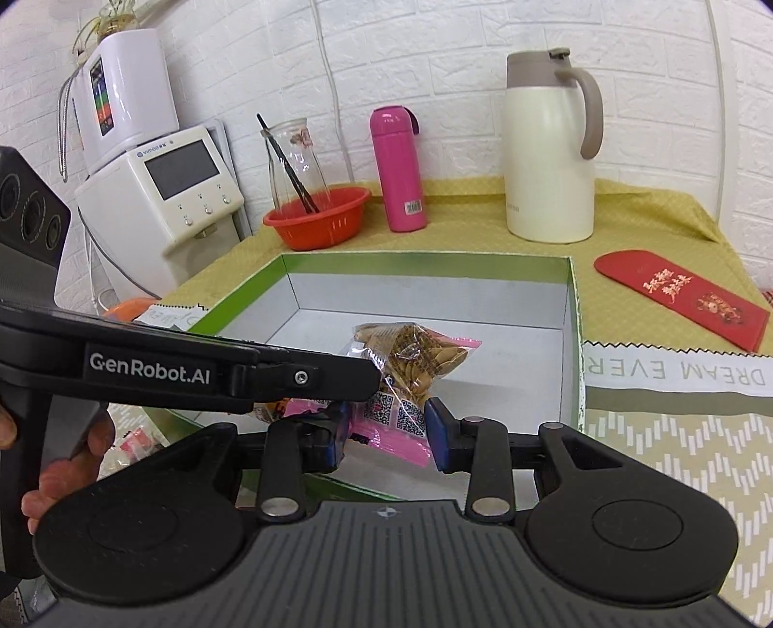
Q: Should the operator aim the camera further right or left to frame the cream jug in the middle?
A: Right
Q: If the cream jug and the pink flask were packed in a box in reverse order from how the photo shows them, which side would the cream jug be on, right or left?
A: Left
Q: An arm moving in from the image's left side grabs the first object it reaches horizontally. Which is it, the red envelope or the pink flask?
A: The pink flask
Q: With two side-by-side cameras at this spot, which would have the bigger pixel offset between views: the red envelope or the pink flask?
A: The red envelope
